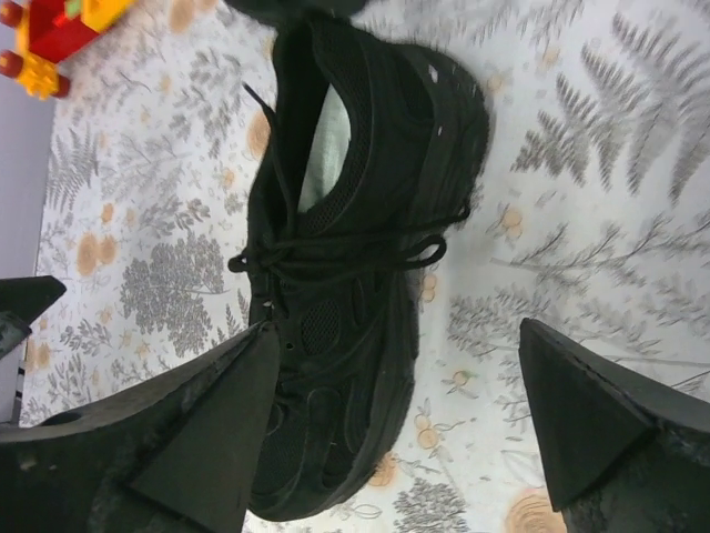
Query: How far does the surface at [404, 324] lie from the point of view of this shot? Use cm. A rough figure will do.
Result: Somewhere near 27 cm.
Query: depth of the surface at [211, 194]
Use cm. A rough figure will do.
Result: The camera is 42 cm from the surface at [211, 194].
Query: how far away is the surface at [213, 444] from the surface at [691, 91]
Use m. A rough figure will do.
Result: Somewhere around 0.24 m.
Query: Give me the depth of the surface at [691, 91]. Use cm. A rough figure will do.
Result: The camera is 21 cm from the surface at [691, 91].
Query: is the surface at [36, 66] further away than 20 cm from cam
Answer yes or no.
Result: Yes
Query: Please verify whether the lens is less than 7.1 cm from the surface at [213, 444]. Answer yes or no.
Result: No
